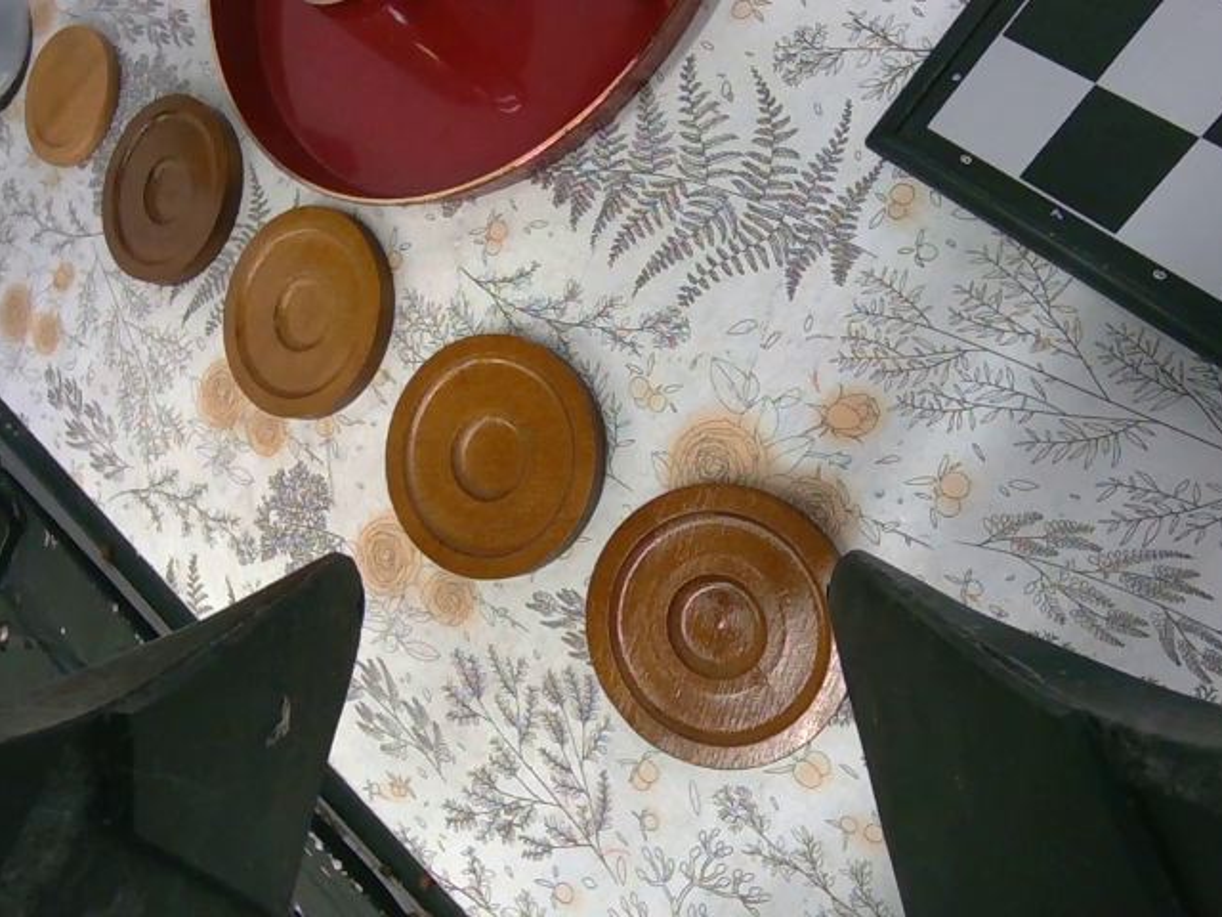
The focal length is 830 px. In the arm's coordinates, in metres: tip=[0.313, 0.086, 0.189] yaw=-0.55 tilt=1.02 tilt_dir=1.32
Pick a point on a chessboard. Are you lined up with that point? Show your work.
Chessboard: pixel (1161, 134)
Spot straight below the gripper: (809, 547)
Offset right in the picture ≈ 0.116 m
Offset up in the picture ≈ 0.127 m
Picture right, in the arm's axes = (cos(yaw), sin(yaw)) = (cos(-0.55), sin(-0.55)) = (0.853, -0.523)
Picture up, in the arm's axes = (-sin(yaw), cos(yaw)) = (0.523, 0.853)
Move = offset right · picture right + offset up · picture up = 0.116 · (0.853, -0.523) + 0.127 · (0.523, 0.853) = (0.165, 0.048) m
New position = tip + move = (0.313, 0.086) + (0.165, 0.048) = (0.478, 0.134) m
Length of the move = √(0.165² + 0.048²) = 0.172 m
Lined up (within 0.02 m)? 0.172 ≥ 0.02, so no
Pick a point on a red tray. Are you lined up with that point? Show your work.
Red tray: pixel (409, 100)
Spot straight below the gripper: (809, 547)
Offset right in the picture ≈ -0.189 m
Offset up in the picture ≈ 0.218 m
Picture right, in the arm's axes = (cos(yaw), sin(yaw)) = (cos(-0.55), sin(-0.55)) = (0.853, -0.523)
Picture up, in the arm's axes = (-sin(yaw), cos(yaw)) = (0.523, 0.853)
Move = offset right · picture right + offset up · picture up = -0.189 · (0.853, -0.523) + 0.218 · (0.523, 0.853) = (-0.047, 0.285) m
New position = tip + move = (0.313, 0.086) + (-0.047, 0.285) = (0.266, 0.371) m
Length of the move = √((-0.047)² + 0.285²) = 0.289 m
Lined up (within 0.02 m)? 0.289 ≥ 0.02, so no
